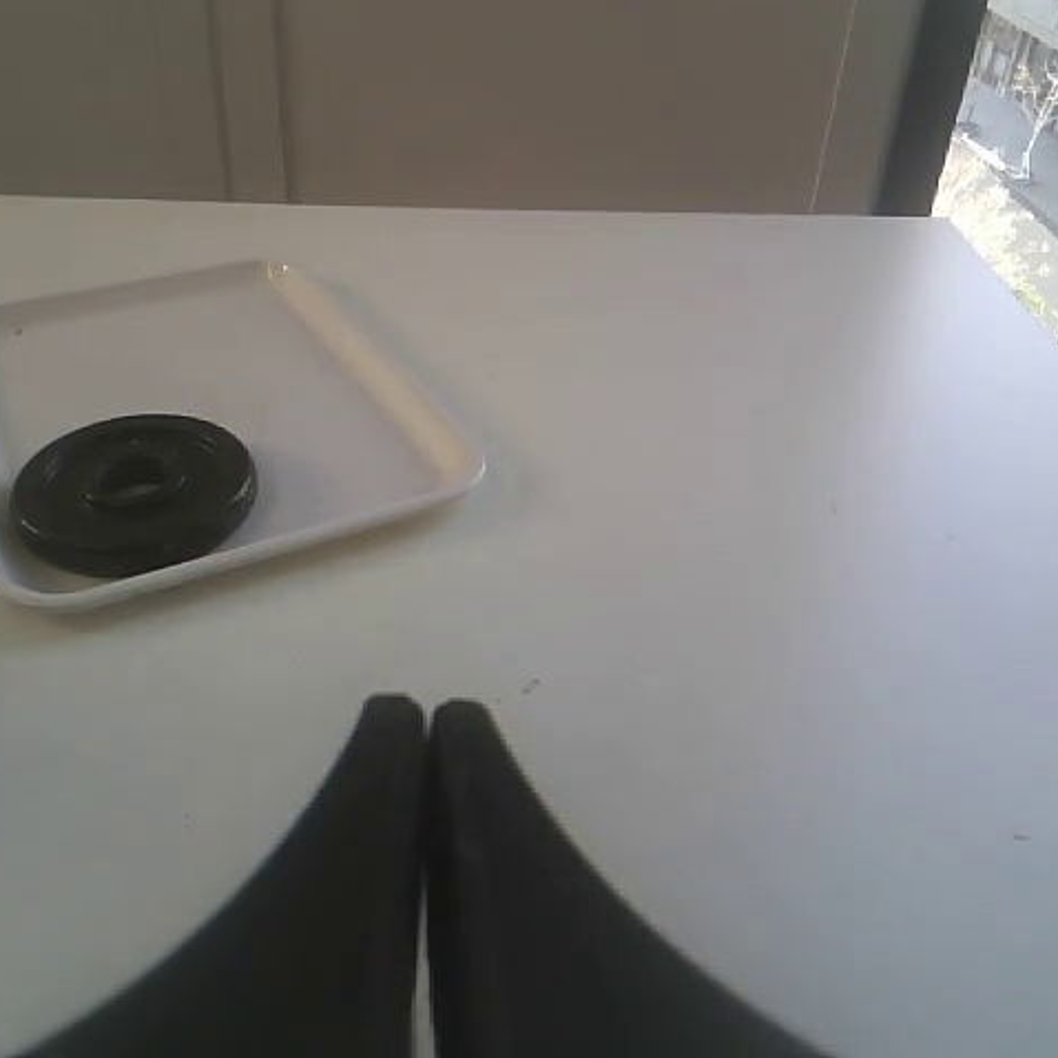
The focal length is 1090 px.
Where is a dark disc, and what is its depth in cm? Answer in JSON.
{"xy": [131, 494], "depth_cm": 42.4}
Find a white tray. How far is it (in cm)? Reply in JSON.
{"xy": [244, 348], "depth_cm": 55.1}
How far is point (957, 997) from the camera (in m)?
0.27
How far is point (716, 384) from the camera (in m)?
0.51
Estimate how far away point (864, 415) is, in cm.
48.7
